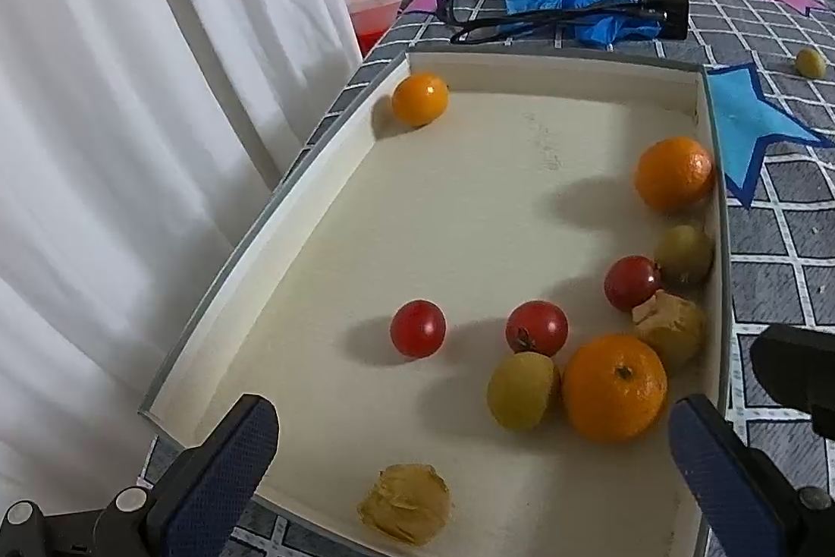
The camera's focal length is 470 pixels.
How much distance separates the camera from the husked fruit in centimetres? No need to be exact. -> 15
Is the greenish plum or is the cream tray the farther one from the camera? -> cream tray
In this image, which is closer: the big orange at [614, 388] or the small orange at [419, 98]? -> big orange
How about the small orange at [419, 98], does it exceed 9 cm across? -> No
